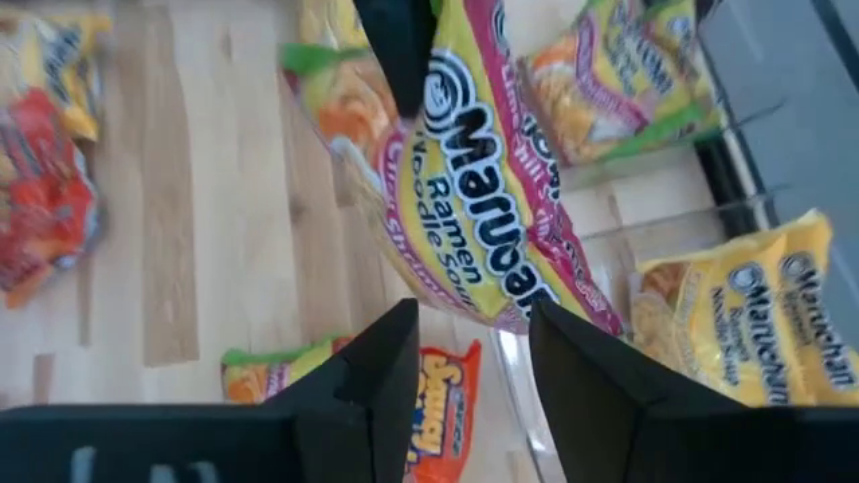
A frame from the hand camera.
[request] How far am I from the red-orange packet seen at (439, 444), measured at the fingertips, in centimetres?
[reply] 25
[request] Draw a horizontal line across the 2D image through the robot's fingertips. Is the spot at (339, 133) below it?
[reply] no
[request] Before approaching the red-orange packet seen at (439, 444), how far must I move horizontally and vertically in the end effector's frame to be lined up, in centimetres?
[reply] 1 to the left, 19 down
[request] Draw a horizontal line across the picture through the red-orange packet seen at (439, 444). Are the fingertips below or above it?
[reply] above
